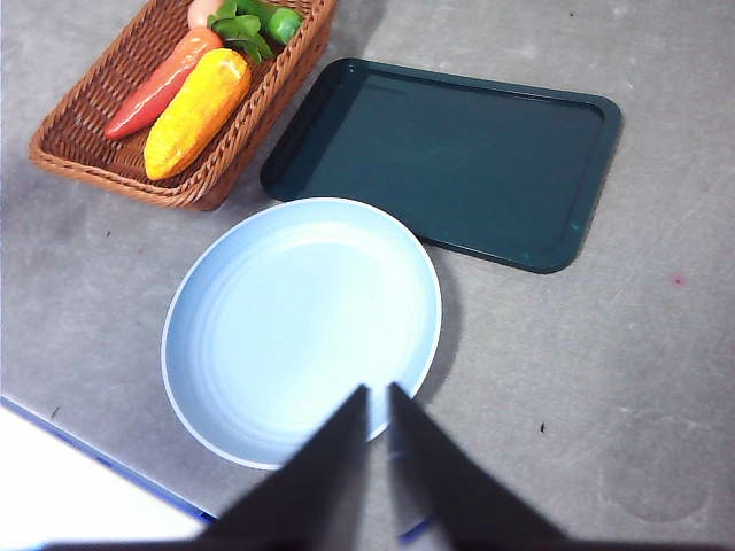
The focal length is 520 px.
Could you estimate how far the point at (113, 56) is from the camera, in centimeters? About 47.5 centimeters.
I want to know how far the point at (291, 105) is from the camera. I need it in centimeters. About 47.9 centimeters.
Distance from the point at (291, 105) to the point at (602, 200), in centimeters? About 28.3 centimeters.
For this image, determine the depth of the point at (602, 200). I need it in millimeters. About 374 millimeters.
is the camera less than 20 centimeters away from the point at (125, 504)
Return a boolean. False
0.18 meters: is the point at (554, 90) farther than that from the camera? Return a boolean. True
